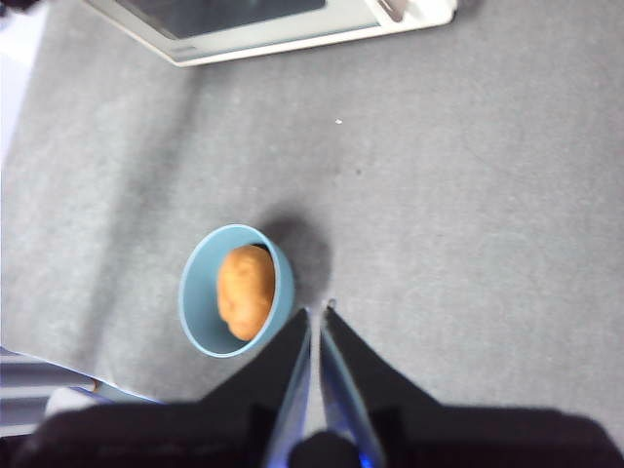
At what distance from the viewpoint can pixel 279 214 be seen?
46.3 centimetres

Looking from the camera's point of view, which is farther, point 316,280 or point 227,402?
point 316,280

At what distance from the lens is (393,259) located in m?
0.385

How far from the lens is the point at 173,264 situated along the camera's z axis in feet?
1.744

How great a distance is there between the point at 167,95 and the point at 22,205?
0.364 meters

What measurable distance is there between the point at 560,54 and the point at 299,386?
36.2cm

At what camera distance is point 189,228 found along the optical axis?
53.1 centimetres

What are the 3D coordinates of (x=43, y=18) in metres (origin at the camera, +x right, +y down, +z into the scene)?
(-0.562, -0.436, 0.891)

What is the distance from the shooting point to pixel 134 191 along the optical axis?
60.4 cm

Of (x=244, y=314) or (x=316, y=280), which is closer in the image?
(x=244, y=314)

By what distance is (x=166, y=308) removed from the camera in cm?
52.1

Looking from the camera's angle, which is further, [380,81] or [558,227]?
[380,81]

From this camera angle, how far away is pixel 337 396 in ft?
0.323

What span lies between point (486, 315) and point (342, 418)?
0.890 feet

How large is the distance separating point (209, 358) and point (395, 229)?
24.4cm

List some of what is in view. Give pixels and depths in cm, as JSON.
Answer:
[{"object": "bowl", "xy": [200, 293], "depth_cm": 44.2}, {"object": "oven", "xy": [264, 23], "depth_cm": 44.6}]

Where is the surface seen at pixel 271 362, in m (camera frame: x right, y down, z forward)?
(-0.010, 0.028, 0.095)

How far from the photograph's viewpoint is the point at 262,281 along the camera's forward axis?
0.391 meters
